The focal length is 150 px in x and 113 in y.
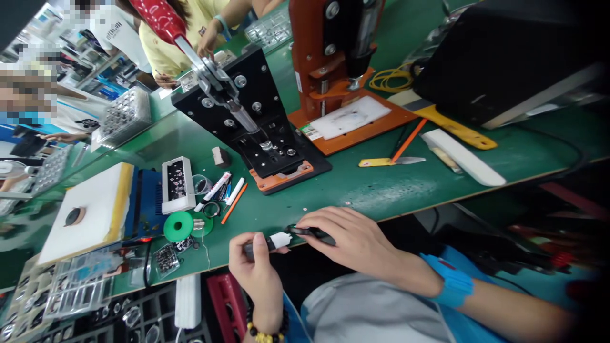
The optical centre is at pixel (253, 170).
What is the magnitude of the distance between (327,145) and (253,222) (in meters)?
0.252

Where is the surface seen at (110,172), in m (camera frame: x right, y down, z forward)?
(-0.333, 0.005, 0.347)

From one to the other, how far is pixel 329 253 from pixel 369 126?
0.961 ft

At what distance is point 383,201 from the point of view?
0.776 feet

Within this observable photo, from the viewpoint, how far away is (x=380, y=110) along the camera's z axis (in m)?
0.264

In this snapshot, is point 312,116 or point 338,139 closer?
point 338,139

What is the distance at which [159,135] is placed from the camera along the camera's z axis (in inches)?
24.87

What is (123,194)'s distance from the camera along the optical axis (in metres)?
0.310

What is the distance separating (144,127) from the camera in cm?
68.6

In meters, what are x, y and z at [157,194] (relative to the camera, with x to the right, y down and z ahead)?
(-0.248, 0.082, 0.384)

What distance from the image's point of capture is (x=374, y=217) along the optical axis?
23.2cm

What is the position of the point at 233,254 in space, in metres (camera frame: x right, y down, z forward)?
(-0.029, 0.165, 0.221)

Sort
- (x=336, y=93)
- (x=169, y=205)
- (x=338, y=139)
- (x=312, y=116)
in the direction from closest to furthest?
(x=336, y=93) < (x=338, y=139) < (x=312, y=116) < (x=169, y=205)

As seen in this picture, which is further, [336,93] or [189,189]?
[189,189]

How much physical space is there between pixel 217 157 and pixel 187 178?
0.382 feet

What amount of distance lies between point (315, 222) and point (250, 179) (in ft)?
0.596

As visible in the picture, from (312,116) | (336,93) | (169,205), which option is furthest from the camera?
(169,205)

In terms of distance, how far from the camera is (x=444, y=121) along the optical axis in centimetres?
24.0

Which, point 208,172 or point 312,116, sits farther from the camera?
point 208,172

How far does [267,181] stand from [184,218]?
194 millimetres

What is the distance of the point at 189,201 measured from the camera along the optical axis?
36.5 cm

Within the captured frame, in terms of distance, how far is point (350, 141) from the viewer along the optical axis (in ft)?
0.907

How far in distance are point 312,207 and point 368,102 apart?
0.279m
